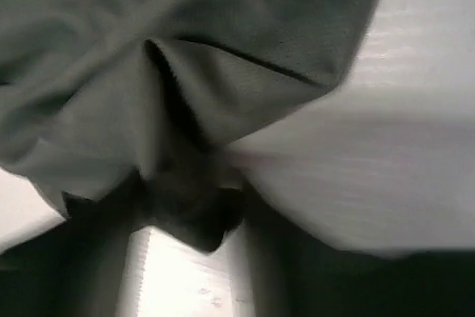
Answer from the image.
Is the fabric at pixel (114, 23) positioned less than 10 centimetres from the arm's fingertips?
Yep
